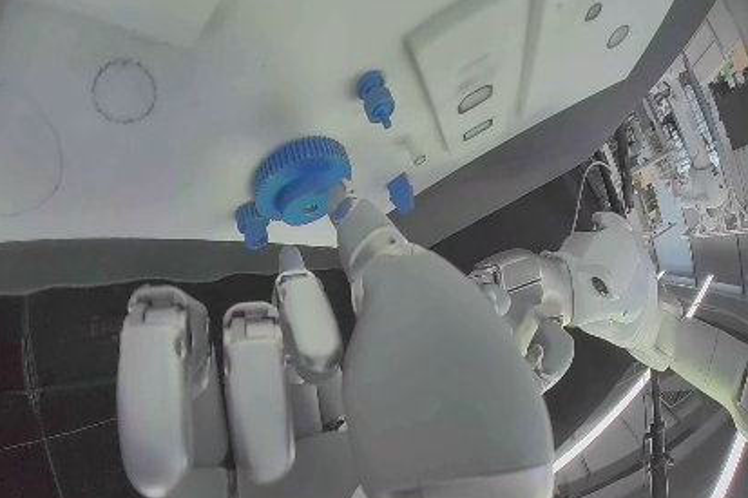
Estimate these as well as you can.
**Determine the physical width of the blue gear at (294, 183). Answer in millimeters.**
Somewhere near 57 mm.

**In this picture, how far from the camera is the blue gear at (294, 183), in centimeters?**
Looks like 12.5 cm.

